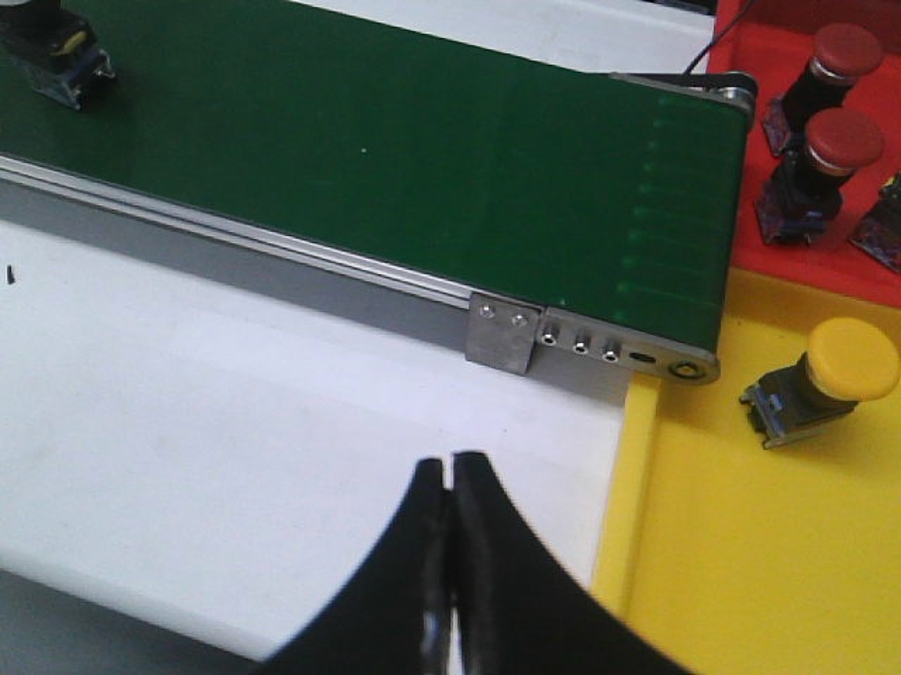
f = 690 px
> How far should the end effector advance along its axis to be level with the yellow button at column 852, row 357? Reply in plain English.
Something like 172 mm.
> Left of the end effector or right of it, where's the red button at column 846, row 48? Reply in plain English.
Easy: right.
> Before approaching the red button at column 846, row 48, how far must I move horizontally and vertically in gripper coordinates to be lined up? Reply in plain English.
In the end effector's frame, pointing the fingers straight at the red button at column 846, row 48 calls for a shift of 214 mm to the right and 77 mm up.
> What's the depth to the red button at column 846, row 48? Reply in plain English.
Depth: 382 mm.
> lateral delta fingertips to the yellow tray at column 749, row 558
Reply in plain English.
It's 137 mm to the right.
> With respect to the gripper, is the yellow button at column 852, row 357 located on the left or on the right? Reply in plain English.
Right for the yellow button at column 852, row 357.
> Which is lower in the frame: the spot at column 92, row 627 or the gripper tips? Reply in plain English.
The spot at column 92, row 627 is lower in the frame.
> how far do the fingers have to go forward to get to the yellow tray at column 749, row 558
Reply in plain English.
Still 170 mm.
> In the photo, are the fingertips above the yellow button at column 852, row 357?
No.
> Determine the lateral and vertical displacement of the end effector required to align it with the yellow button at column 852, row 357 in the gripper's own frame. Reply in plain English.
You'd move 166 mm to the right and 46 mm down.
